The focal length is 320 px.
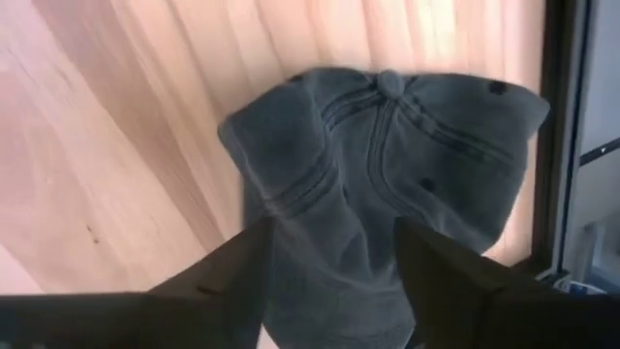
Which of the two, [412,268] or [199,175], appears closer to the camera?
[412,268]

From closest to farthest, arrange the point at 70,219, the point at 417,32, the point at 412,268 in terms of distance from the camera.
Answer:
the point at 412,268 < the point at 70,219 < the point at 417,32

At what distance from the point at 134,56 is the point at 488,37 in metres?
0.208

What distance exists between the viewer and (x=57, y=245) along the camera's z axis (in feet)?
0.506

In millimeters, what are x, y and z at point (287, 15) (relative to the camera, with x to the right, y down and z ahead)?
(-11, -80, 156)

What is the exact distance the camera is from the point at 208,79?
0.502ft

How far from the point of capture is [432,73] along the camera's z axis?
0.195 meters

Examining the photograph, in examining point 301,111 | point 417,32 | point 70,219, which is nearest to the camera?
point 301,111

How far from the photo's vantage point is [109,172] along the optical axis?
0.497 ft

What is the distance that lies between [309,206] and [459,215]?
0.108 m

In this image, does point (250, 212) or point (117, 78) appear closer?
point (117, 78)

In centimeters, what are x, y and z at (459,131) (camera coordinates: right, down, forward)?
(9.4, -2.8, 19.4)

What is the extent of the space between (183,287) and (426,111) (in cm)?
17.5

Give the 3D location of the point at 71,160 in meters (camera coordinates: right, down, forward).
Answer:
(-0.110, -0.007, 0.144)

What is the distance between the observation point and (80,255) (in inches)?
6.28

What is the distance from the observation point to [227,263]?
7.0 cm

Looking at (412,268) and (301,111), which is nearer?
(412,268)

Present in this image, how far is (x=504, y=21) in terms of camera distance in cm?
20.2

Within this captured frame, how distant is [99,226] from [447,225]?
190mm

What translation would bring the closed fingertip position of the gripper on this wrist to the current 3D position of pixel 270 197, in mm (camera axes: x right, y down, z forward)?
(-26, -10, 19)

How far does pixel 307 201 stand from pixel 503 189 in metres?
0.130

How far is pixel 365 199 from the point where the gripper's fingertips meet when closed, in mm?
69

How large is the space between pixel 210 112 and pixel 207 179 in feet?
0.118

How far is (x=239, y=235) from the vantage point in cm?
8.7

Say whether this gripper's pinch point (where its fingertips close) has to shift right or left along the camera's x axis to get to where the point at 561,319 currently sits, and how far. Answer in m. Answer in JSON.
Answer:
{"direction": "right", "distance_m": 0.027}

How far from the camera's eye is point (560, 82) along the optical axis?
0.226 metres

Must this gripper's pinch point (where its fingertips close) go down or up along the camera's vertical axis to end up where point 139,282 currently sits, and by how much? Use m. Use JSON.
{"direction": "down", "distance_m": 0.041}
